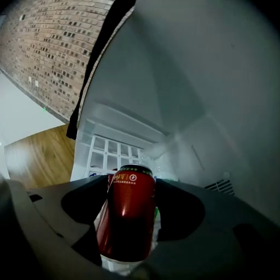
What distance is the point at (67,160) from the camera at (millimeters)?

Around 293 millimeters.

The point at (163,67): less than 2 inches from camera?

No.

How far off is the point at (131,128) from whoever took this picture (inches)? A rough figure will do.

Around 7 inches.

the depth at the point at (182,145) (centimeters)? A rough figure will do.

Around 19 centimeters.

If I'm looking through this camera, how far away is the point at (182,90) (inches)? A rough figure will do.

Around 4 inches.

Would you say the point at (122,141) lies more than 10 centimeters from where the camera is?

Yes.

